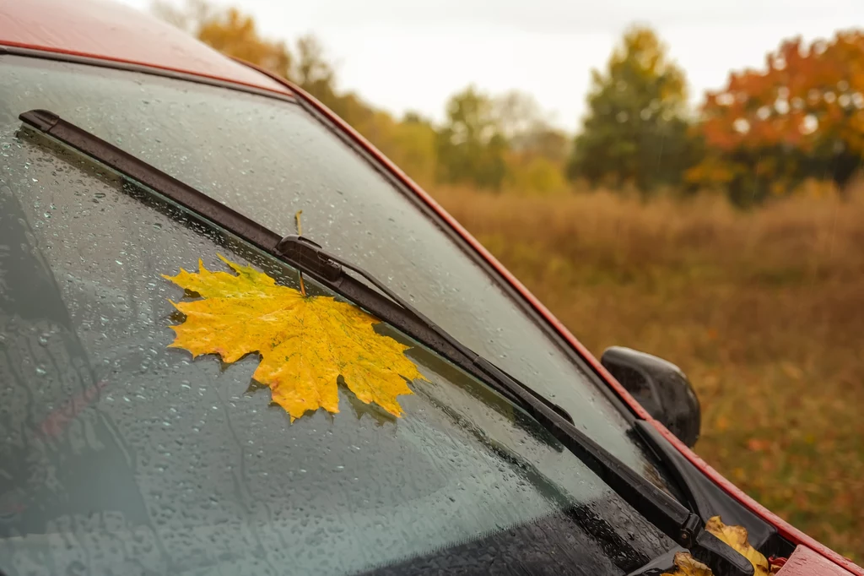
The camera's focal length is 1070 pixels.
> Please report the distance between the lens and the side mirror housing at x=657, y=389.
~1.79 m
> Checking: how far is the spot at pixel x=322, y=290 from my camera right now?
~1.47 m
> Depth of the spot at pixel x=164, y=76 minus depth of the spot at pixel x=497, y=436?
~0.26 m
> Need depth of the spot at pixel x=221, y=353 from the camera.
~1.33 m
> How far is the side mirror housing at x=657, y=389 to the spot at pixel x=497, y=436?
~0.47 m
